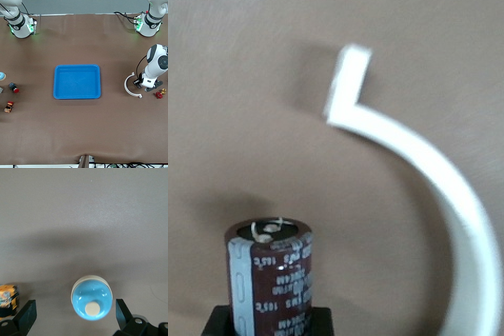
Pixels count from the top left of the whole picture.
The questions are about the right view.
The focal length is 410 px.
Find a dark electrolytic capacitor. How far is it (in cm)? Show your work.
Position in the image: (270, 291)
Edges: (229, 295), (310, 290)
Size in the image = sqrt((310 - 229)^2 + (295 - 290)^2) = 81 px
Real size ≈ 2.8 cm
Depth = focal length * real size / size in the image = 410 * 2.8 / 81 = 14.2 cm
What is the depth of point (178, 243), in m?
0.17
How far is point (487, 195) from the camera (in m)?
0.17
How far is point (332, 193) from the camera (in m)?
0.17
